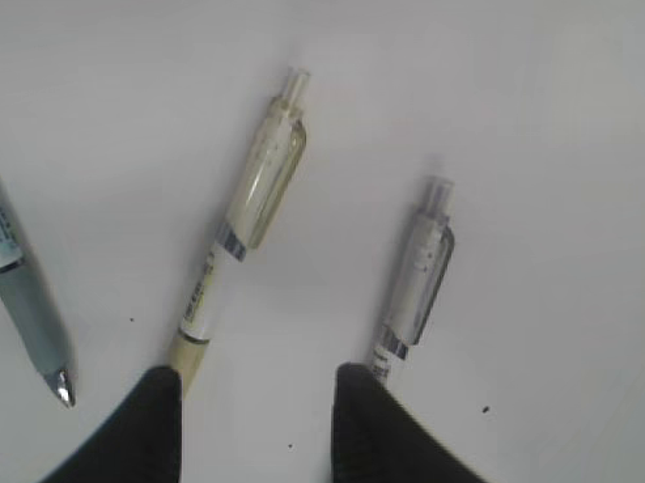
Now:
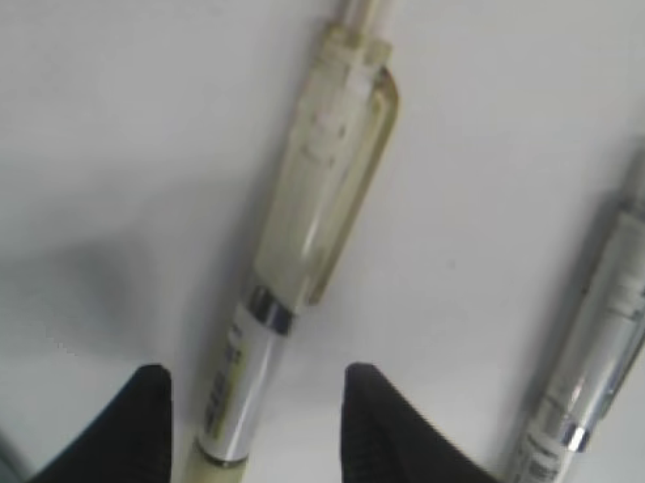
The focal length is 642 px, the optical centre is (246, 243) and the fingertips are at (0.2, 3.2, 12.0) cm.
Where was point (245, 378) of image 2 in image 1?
[214, 283]
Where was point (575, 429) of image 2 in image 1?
[398, 343]
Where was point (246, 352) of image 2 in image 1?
[216, 268]
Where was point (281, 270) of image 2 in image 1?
[240, 222]
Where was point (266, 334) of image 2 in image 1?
[229, 258]
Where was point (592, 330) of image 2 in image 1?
[406, 280]
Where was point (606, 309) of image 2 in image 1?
[412, 267]
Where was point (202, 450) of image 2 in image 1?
[182, 332]
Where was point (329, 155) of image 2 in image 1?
[268, 159]
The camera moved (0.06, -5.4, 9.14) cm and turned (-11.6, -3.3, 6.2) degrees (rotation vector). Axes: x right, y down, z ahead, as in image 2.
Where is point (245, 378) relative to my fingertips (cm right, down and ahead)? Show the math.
In image 1: (214, 283)
Lens distortion: small
Without the rotation = (214, 283) rotated by (11.6, 3.3, -6.2) degrees = (248, 154)
Shift in y = 154 - 378 = -224 px
Pixels from centre = 154 - 243 = -89 px
Depth = (focal length × move down - pixels from centre × move ahead) / shift = (642 × (-5.4) - (-89) × 9.14) / (-224) = (-3466.8 - (-813.46)) / (-224) = -2653.34 / (-224) = 11.8 cm
Right of the camera = (x - centre x) × depth / focal length = (245 - 246) × 11.8 / 642 = 0.0 cm
Down from the camera = (y - centre y) × depth / focal length = (378 - 243) × 11.8 / 642 = 2.5 cm
Offset = (right, down, depth) - fingertips = (0.0, 2.5, 11.8) - (0.2, 3.2, 12.0) = (-0.2, -0.7, -0.2) cm
Is that point where the fingertips would close? yes
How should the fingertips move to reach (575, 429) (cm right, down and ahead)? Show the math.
In image 1: (398, 343)
Lens distortion: small
Without the rotation = (398, 343) rotated by (11.6, 3.3, -6.2) degrees = (439, 194)
Shift in y = 194 - 429 = -235 px
Pixels from centre = 194 - 243 = -49 px
Depth = (focal length × move down - pixels from centre × move ahead) / shift = (642 × (-5.4) - (-49) × 9.14) / (-235) = (-3466.8 - (-447.86)) / (-235) = -3018.94 / (-235) = 12.8 cm
Right of the camera = (x - centre x) × depth / focal length = (575 - 246) × 12.8 / 642 = 6.6 cm
Down from the camera = (y - centre y) × depth / focal length = (429 - 243) × 12.8 / 642 = 3.7 cm
Offset = (right, down, depth) - fingertips = (6.6, 3.7, 12.8) - (0.2, 3.2, 12.0) = (6.4, 0.5, 0.8) cm
Is that point where the fingertips would close? no
